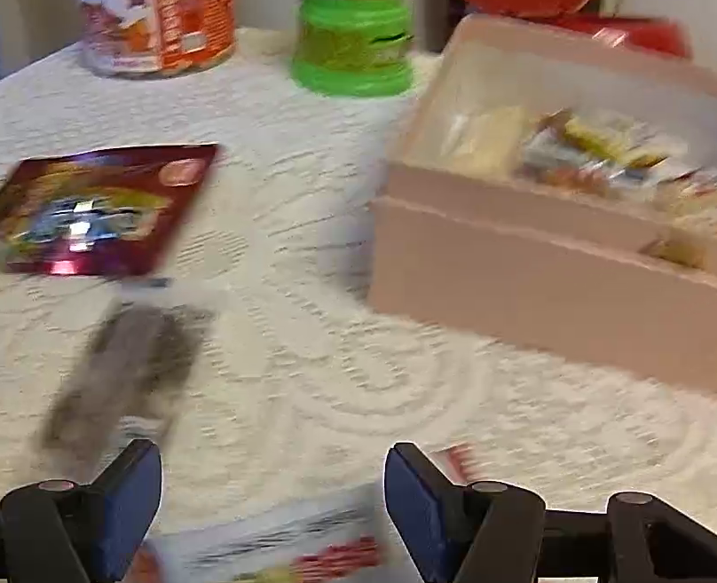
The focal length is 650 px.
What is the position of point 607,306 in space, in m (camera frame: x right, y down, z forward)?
(0.092, 0.005, 0.231)

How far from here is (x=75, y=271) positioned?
26.9 cm

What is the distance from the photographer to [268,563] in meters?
0.18

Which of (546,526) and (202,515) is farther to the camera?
(202,515)

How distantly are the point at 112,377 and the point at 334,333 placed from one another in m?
0.09

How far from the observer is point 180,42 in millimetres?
432

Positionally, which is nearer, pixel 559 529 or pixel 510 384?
pixel 559 529

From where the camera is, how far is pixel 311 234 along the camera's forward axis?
0.30 meters

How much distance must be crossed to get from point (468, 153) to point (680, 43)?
37.4 centimetres

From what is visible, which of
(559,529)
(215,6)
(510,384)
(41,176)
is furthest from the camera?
(215,6)

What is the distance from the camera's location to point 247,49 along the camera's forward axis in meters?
0.49

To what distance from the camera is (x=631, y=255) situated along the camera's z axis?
217 mm

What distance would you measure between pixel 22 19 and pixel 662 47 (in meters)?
0.62

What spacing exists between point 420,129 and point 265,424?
13.3 centimetres

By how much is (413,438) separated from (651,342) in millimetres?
98

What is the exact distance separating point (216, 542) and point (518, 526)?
4.80 inches

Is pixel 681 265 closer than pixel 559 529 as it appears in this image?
No

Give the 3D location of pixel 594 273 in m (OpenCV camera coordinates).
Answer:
(0.084, -0.006, 0.225)

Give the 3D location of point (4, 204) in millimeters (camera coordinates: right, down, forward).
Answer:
(-180, -46, 304)

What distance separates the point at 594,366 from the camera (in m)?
0.25

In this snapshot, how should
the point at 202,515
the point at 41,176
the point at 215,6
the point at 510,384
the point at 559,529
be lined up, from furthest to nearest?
the point at 215,6, the point at 41,176, the point at 510,384, the point at 202,515, the point at 559,529

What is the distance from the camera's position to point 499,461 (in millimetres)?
212

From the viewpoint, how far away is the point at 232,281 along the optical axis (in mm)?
275
